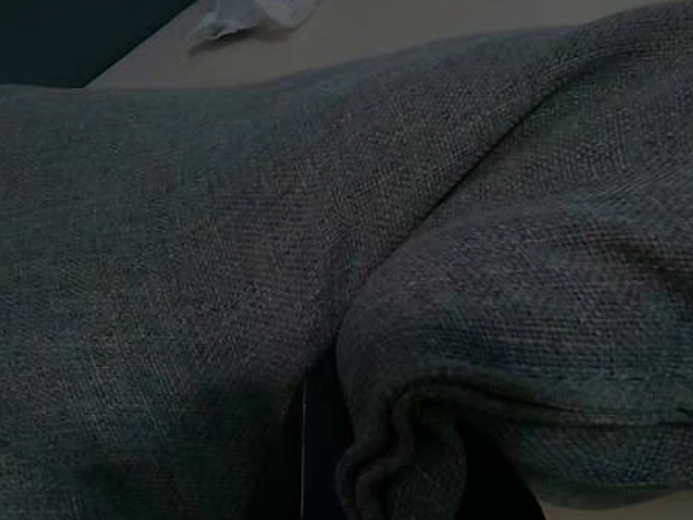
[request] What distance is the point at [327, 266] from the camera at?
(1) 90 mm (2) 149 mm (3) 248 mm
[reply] (1) 90 mm
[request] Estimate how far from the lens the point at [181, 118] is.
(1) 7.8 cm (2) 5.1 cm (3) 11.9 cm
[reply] (3) 11.9 cm
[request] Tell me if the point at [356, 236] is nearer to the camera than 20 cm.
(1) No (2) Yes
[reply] (2) Yes
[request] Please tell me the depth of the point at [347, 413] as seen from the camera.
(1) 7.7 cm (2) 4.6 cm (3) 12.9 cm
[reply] (1) 7.7 cm
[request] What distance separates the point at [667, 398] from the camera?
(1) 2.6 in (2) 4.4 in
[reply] (1) 2.6 in
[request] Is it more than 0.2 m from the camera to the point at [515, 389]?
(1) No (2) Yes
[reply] (1) No
